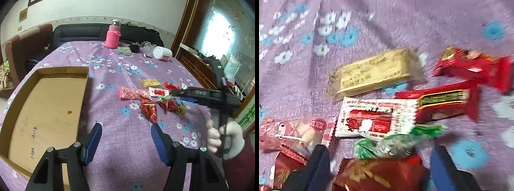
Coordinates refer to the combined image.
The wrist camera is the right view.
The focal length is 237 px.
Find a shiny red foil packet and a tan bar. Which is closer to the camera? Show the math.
Shiny red foil packet: pixel (382, 183), depth ≈ 13.7 cm
Tan bar: pixel (375, 72), depth ≈ 22.1 cm
Compare the depths: 13.7 < 22.1
Closer to the camera: shiny red foil packet
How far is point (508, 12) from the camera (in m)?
0.21
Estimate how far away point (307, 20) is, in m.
0.35
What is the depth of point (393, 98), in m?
0.20
